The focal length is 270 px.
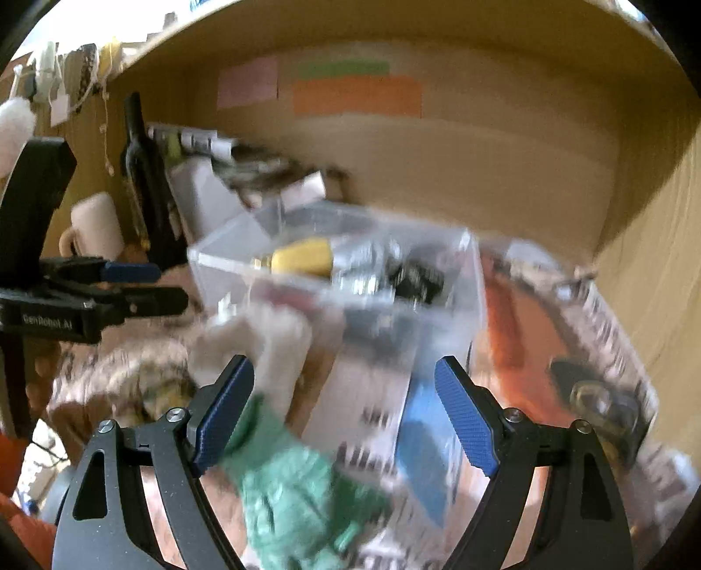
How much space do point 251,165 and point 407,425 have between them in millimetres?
376

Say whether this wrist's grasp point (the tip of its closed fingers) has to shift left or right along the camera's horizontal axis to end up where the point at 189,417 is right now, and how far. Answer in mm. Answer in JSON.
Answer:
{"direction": "left", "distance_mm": 48}

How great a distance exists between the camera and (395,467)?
0.15m

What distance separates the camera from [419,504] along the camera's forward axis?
12.4 centimetres

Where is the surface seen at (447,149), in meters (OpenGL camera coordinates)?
(0.146, 0.197, -0.323)

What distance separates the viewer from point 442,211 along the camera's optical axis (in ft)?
1.24

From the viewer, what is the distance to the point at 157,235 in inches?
12.74

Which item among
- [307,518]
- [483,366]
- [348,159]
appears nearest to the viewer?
[307,518]

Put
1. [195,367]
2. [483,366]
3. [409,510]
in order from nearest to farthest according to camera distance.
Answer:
[409,510]
[195,367]
[483,366]

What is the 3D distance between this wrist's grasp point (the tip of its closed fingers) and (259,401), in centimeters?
7.1

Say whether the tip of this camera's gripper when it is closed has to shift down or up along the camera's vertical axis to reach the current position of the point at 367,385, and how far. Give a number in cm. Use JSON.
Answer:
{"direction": "down", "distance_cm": 3.9}

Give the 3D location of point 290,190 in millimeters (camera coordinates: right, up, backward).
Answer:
(-79, 146, -374)

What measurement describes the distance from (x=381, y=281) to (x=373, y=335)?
0.05 metres

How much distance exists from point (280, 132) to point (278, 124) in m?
0.01

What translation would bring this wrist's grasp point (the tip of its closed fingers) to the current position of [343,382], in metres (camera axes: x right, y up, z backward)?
(-0.002, -0.037, -0.078)

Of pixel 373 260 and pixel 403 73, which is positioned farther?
pixel 403 73

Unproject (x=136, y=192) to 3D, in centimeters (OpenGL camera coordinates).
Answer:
(-29.1, 13.7, -27.8)

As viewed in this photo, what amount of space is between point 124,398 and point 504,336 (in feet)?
1.17

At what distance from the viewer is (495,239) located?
36.2 cm

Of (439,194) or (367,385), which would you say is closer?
(367,385)

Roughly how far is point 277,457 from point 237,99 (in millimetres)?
541

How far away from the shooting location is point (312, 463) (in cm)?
12.6

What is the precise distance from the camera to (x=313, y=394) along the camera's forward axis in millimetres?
197

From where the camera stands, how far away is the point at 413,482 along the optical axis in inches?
5.41

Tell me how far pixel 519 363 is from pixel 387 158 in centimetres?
32.4

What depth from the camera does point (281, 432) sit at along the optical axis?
0.14 metres

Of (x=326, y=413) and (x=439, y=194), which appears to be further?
(x=439, y=194)
